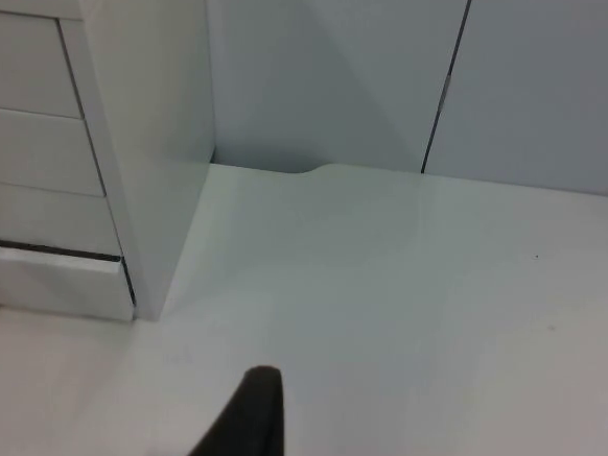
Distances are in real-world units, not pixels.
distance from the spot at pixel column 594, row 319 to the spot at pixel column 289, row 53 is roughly 41.3 centimetres
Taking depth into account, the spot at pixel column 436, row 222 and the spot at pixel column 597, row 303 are 18.4 centimetres apart.
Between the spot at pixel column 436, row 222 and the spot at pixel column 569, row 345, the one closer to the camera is the spot at pixel column 569, row 345.
